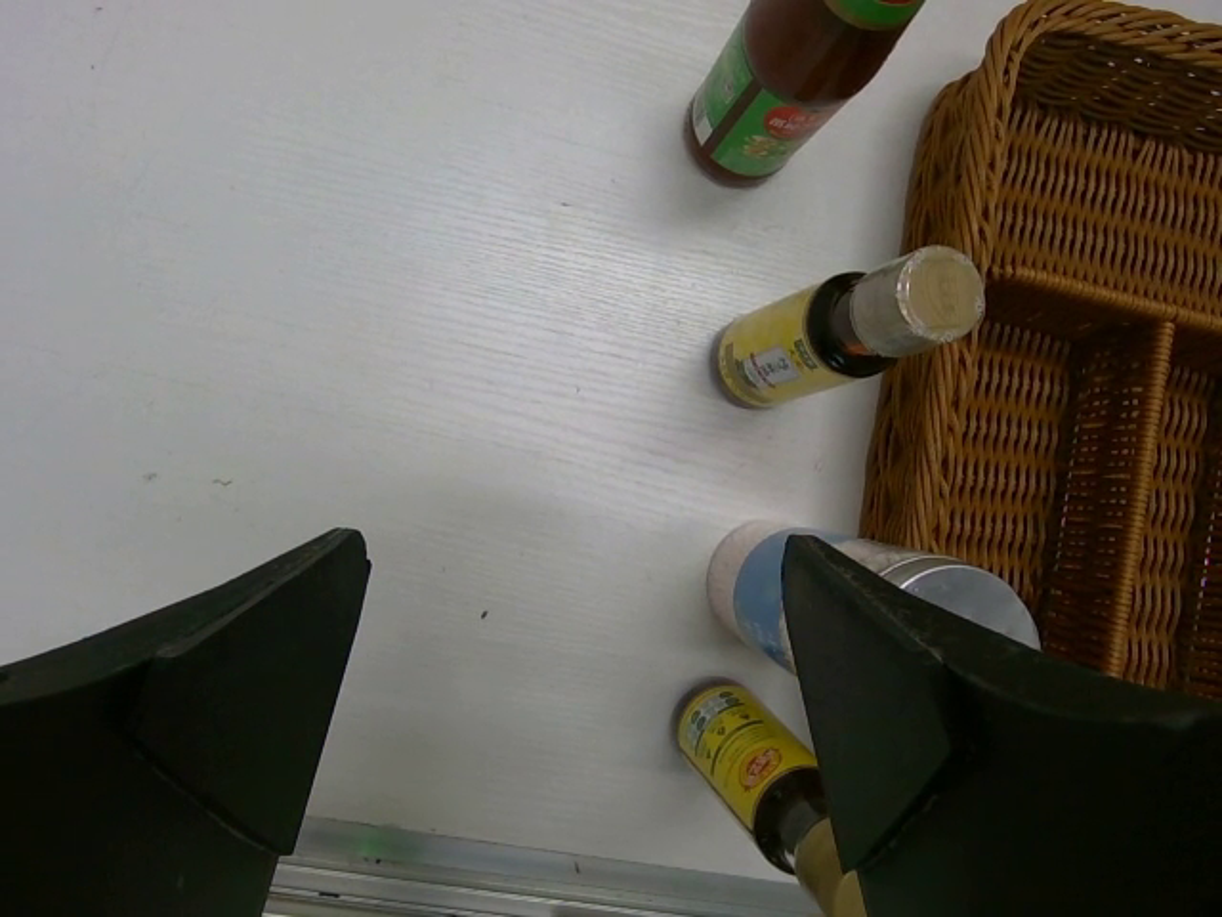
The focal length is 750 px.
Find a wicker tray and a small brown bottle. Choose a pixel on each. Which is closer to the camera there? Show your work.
Wicker tray: at (1045, 449), depth ≈ 37.7 cm
Small brown bottle: at (837, 333), depth ≈ 24.4 cm
Depths: 24.4 < 37.7
Closer: small brown bottle
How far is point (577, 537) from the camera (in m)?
0.347
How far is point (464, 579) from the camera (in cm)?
33.9
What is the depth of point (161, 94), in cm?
32.1
